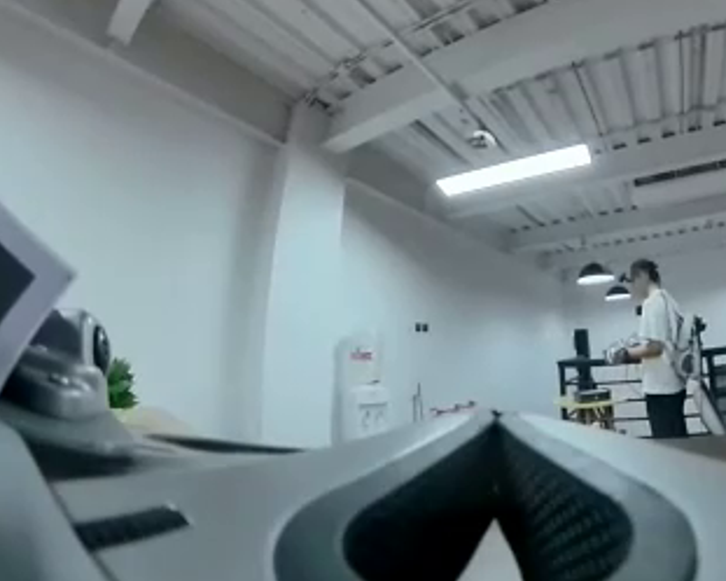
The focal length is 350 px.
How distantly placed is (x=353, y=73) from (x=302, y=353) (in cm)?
200.4

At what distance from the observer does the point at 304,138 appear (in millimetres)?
2630

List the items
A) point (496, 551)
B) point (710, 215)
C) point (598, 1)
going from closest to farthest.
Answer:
point (496, 551), point (598, 1), point (710, 215)

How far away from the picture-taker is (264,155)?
8.814 ft

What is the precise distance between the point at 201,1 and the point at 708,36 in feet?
10.74

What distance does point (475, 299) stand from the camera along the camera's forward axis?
177.91 inches

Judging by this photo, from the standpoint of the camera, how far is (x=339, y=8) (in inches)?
69.16

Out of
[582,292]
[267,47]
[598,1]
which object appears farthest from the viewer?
[582,292]

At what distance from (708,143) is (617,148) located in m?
0.90

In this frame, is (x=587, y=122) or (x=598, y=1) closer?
(x=598, y=1)

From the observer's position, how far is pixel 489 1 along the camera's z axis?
4.866 ft

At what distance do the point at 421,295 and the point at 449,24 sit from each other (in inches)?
106.03

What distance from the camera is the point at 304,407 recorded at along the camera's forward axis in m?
2.56

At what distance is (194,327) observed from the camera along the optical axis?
2.37 metres

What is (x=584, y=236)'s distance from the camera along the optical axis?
14.195 feet

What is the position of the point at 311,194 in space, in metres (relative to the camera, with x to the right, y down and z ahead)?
(-0.402, -0.698, 2.672)

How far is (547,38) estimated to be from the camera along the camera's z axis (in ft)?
4.43

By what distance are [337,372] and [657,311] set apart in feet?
8.04

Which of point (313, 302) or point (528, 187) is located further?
point (528, 187)

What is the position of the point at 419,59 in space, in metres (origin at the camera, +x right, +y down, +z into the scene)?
(0.225, -1.216, 1.622)

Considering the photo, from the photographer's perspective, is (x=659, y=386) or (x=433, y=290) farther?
(x=433, y=290)

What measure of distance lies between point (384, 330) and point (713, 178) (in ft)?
12.20

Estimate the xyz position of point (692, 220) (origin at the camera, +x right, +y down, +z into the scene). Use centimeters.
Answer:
(429.1, -80.1, 323.1)
